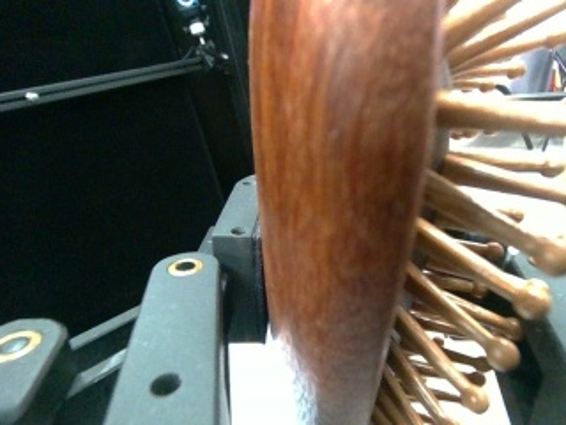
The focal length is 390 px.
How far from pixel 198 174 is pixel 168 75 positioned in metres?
0.345

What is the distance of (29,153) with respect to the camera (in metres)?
1.040

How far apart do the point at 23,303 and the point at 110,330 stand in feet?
4.094

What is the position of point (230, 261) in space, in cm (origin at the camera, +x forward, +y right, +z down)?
(8.7, -1.1, 1.1)

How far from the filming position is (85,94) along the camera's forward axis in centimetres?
108.5

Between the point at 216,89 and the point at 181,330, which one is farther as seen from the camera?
the point at 216,89

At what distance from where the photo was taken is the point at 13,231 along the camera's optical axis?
1059 mm

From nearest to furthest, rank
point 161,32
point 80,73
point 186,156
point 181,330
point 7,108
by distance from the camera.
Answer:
point 181,330
point 7,108
point 80,73
point 161,32
point 186,156

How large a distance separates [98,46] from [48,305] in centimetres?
73.4

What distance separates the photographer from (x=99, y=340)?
0.072m

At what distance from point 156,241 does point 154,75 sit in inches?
20.73

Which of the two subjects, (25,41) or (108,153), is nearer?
(25,41)

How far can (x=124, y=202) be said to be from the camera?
48.32 inches

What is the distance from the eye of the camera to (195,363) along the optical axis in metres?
0.056

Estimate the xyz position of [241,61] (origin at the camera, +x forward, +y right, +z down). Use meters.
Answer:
(1.273, -0.133, -0.496)

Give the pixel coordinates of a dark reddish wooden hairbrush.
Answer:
(340, 204)

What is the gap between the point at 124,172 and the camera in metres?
1.212

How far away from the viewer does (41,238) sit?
3.610 feet
